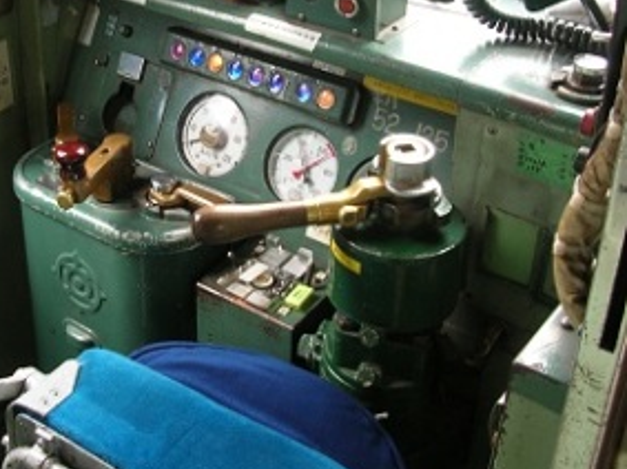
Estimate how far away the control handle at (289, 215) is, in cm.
110.1
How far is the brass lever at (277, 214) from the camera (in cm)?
110.1
